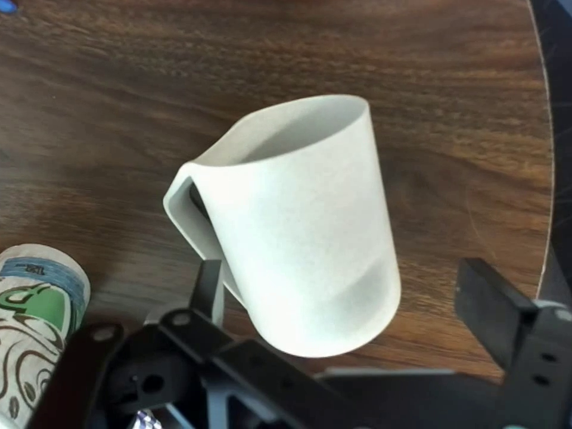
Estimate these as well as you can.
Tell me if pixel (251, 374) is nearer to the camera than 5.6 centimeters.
No.
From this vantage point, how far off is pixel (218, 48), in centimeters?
21.6 centimeters.
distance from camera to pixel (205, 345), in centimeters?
10.1 centimeters.
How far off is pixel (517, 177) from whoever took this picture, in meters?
0.253 meters.
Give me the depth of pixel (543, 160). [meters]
0.250 meters.
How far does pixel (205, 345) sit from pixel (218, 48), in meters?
0.162 meters.
